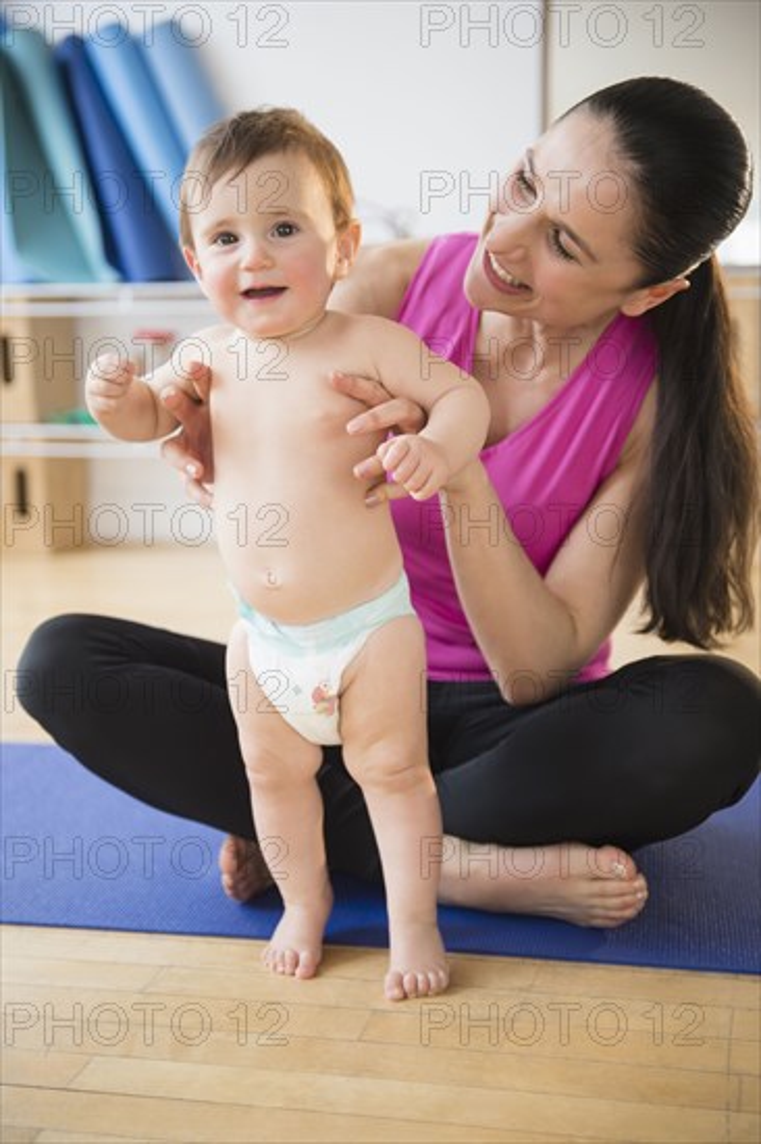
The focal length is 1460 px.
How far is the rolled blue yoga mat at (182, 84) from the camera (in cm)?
347.9
